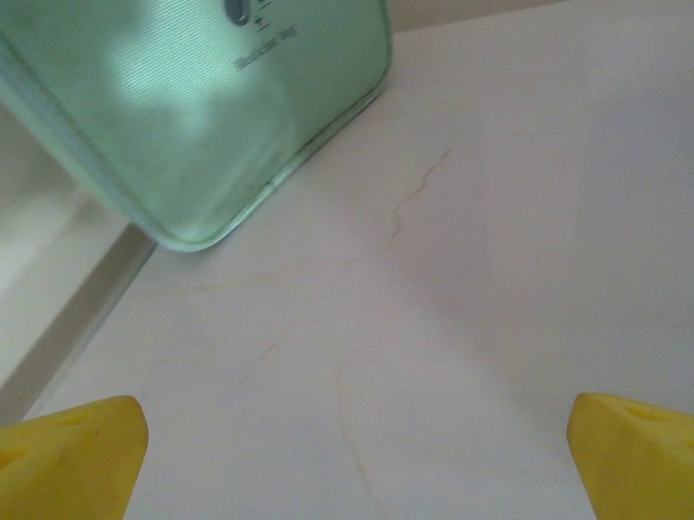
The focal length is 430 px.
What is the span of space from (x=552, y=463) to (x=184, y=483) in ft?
0.502

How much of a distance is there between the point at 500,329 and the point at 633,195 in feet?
0.359

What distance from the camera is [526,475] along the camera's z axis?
0.154 metres

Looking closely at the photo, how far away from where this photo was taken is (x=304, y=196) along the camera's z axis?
0.305 m

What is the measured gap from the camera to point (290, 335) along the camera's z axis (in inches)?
8.89

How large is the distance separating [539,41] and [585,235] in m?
0.231

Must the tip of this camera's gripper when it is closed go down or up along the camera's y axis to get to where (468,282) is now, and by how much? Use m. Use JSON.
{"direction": "up", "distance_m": 0.023}

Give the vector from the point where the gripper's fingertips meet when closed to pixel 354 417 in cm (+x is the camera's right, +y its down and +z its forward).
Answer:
(0.1, 3.4, 9.3)

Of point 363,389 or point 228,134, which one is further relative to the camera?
point 228,134

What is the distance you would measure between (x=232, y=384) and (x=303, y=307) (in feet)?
0.177

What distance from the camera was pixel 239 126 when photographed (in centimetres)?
27.2

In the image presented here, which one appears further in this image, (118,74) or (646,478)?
(118,74)

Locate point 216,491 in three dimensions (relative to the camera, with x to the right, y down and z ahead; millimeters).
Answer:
(-56, 100, 181)

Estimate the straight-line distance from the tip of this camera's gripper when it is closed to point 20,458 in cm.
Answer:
6.0

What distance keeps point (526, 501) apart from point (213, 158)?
0.240 meters

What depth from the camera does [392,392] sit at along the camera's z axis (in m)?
0.189

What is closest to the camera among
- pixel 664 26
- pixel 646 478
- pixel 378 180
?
pixel 646 478

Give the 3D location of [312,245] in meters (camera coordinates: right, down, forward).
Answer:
(-0.022, -0.009, 0.268)

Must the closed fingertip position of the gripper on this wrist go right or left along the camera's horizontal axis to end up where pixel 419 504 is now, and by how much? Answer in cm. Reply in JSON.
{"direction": "right", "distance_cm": 2.5}

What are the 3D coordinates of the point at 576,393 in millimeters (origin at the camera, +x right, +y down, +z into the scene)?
(90, 53, 167)

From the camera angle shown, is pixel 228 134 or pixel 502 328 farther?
pixel 228 134

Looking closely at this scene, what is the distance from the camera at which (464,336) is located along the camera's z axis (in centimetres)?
19.7

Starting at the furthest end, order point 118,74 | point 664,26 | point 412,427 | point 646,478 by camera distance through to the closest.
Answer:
1. point 664,26
2. point 118,74
3. point 412,427
4. point 646,478

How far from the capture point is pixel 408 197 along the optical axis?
273mm

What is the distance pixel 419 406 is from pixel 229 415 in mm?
91

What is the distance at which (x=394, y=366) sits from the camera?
0.646 ft

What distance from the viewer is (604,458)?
3.20 inches
